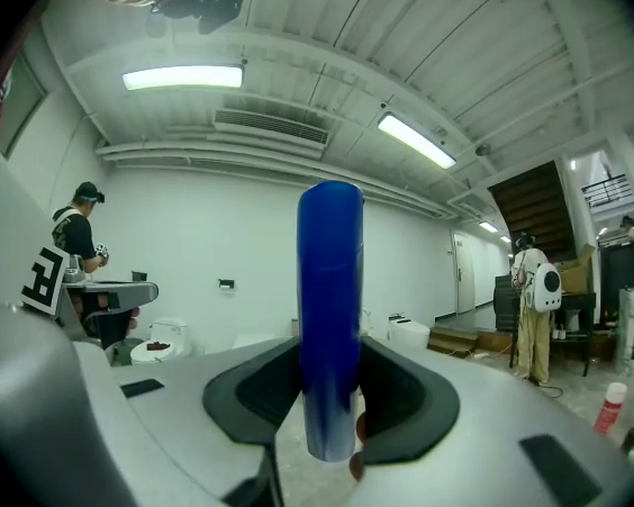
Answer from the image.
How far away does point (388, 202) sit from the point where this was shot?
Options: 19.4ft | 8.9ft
8.9ft
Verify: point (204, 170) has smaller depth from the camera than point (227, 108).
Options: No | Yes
No
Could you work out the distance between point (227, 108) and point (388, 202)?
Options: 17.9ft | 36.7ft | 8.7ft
8.7ft
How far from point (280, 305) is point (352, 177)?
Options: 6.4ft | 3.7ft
6.4ft
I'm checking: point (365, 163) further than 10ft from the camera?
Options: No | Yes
No
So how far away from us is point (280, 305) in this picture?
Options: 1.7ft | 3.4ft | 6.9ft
6.9ft
